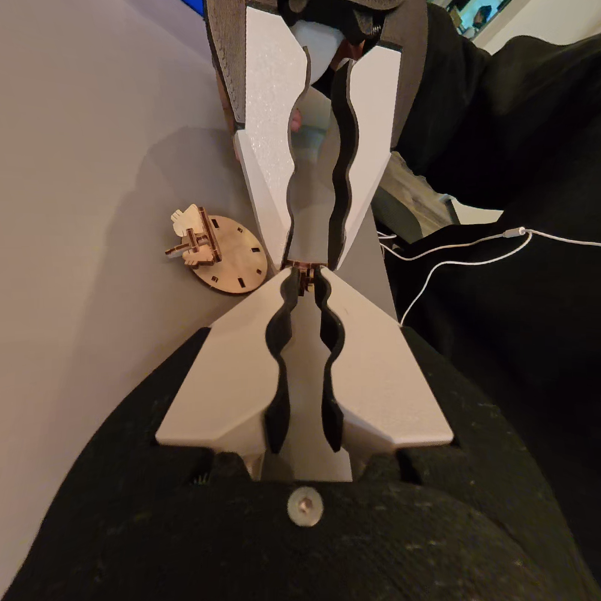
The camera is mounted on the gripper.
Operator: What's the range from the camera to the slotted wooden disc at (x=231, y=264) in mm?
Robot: 181 mm
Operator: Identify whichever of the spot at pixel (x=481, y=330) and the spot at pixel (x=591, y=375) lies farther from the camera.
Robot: The spot at pixel (x=481, y=330)
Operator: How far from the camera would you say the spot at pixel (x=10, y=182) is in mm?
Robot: 135 mm
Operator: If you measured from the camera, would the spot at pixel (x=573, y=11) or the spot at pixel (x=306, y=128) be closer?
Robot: The spot at pixel (x=306, y=128)
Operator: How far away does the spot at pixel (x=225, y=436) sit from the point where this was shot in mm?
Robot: 65 mm
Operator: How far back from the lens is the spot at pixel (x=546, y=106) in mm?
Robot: 247 mm
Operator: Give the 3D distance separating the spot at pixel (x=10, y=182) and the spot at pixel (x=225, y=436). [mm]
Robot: 153 mm
